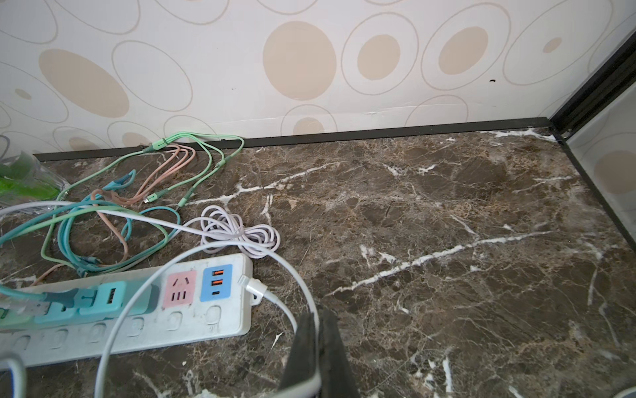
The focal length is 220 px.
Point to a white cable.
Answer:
(252,286)

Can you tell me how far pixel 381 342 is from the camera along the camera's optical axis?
0.760 feet

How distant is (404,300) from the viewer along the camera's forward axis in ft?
0.816

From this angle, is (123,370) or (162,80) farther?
(162,80)

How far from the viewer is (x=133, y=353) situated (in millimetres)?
248

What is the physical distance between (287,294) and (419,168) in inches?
9.72

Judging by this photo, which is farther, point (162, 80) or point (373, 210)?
point (162, 80)

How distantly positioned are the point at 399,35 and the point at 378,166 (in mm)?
160

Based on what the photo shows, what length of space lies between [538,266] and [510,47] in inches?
10.35

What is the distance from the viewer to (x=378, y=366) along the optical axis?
22.2 centimetres

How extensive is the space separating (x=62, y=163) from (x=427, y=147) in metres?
0.643

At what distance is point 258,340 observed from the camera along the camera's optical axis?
24.3 centimetres

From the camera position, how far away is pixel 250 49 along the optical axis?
30.3 centimetres

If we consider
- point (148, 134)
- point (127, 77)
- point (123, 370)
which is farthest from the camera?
point (148, 134)

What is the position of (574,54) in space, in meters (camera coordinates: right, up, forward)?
(0.349, 0.180, 0.299)

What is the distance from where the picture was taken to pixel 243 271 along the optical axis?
0.251 metres

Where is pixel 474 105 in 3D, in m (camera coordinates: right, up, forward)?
(0.260, 0.141, 0.366)

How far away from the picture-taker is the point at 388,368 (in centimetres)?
22.1
